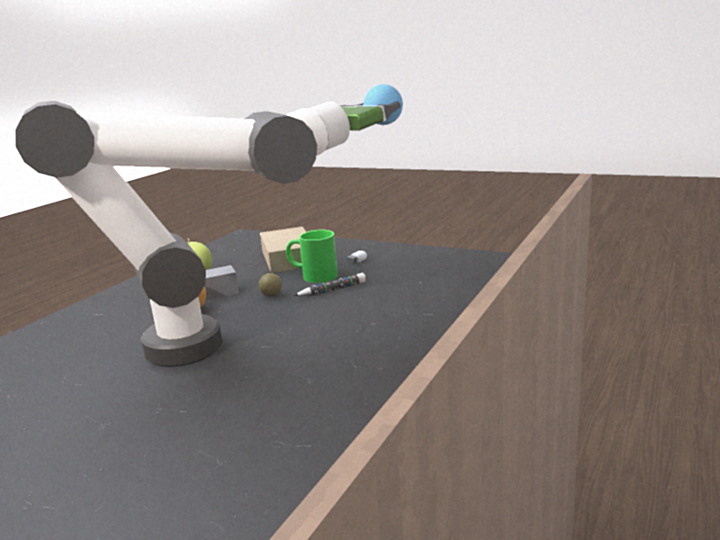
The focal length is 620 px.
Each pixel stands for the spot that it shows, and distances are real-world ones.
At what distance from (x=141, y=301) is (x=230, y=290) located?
0.564ft

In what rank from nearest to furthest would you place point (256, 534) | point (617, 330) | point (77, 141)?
point (256, 534) → point (77, 141) → point (617, 330)

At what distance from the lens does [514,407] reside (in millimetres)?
784

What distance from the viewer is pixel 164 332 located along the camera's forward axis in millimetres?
926

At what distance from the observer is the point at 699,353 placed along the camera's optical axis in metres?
2.284

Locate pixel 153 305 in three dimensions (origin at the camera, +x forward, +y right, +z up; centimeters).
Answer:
(91.9, -30.6, -5.3)

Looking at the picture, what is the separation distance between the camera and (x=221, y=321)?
3.472 ft

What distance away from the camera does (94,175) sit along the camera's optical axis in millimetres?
814

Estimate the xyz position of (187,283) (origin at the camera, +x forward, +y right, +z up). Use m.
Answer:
(0.892, -0.248, -0.019)

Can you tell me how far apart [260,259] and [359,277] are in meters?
0.290

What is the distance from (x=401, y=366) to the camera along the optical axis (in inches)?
34.11

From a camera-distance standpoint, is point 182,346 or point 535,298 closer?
point 535,298

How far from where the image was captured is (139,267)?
2.887 ft

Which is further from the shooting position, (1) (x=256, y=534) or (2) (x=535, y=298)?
(2) (x=535, y=298)

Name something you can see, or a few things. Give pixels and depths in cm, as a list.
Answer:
- marker (332, 285): 114.3 cm
- block (220, 283): 115.7 cm
- box (279, 248): 126.6 cm
- mug (315, 256): 117.9 cm

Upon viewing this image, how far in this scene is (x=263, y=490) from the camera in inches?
25.37

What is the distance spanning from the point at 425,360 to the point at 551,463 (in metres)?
0.659

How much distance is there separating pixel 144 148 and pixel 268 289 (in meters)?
0.390
